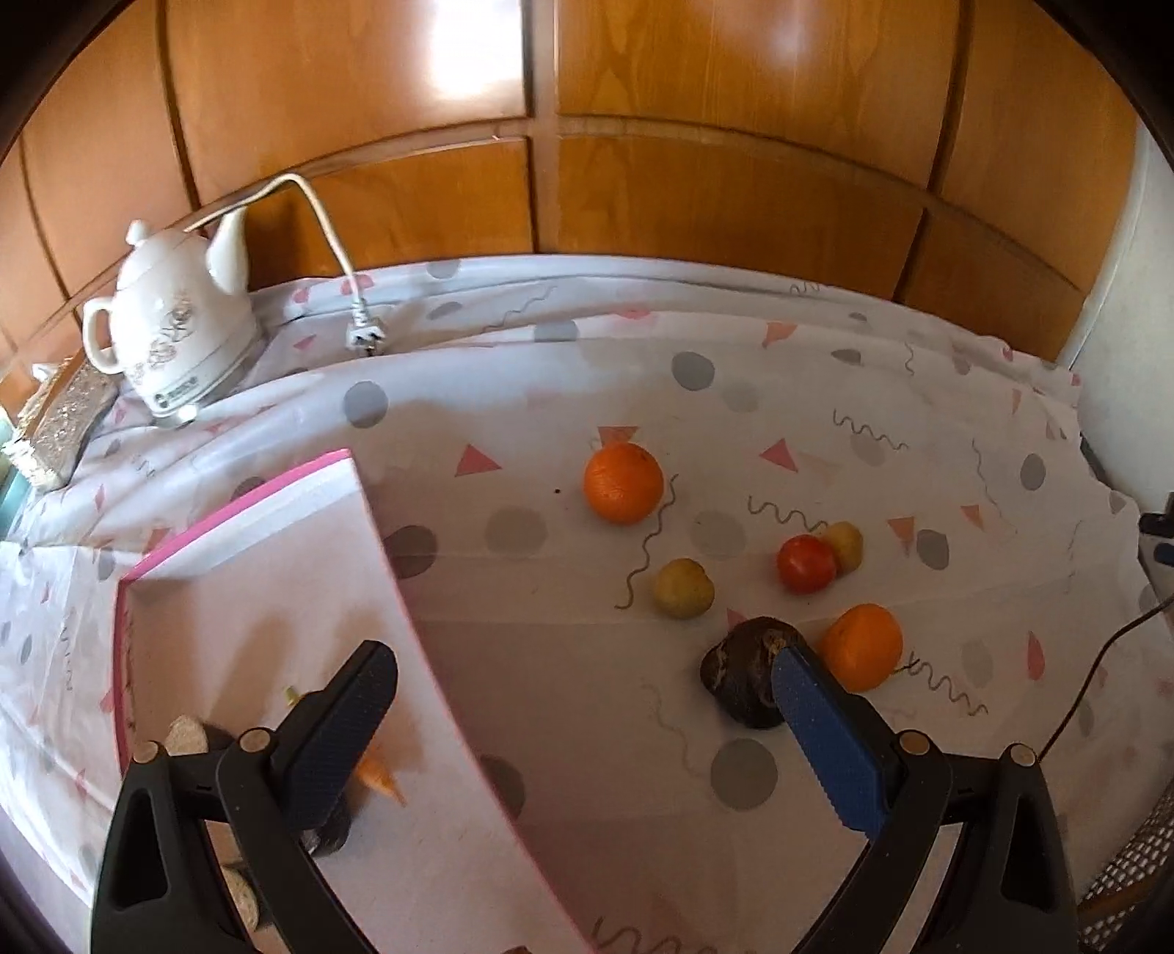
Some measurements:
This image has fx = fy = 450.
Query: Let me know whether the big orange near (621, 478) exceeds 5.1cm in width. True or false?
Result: False
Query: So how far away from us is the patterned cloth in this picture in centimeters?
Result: 29.1
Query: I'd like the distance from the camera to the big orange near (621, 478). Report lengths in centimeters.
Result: 20.7
